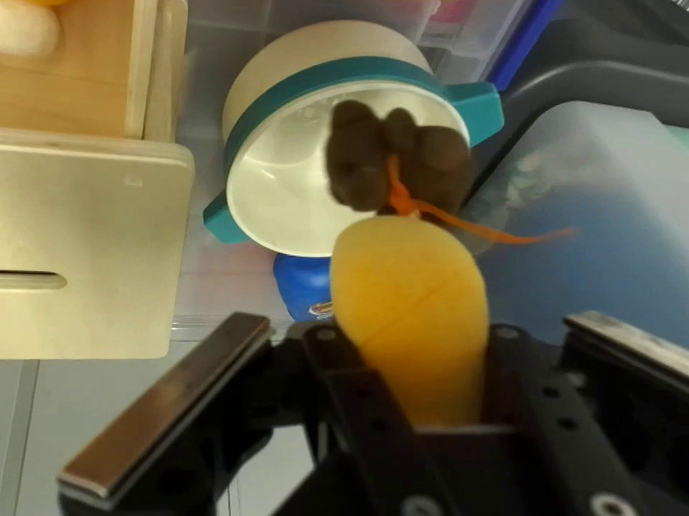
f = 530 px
How far does the camera sit from the point at (x=597, y=86)?
=> 0.396 m
Camera distance of the point at (x=438, y=259)?
=> 0.142 m
How far is the point at (x=518, y=486) from where the picture was taken?
=> 0.085 m
Work out how far the point at (x=151, y=235) is from the camera's viewpoint.
=> 0.194 m
Now find how far the point at (x=438, y=259) is from the point at (x=512, y=468).
=> 0.063 m
depth check: the point at (x=526, y=323) beyond the point at (x=404, y=489)?
=> yes
what depth is the point at (x=512, y=468) at
=> 0.089 m
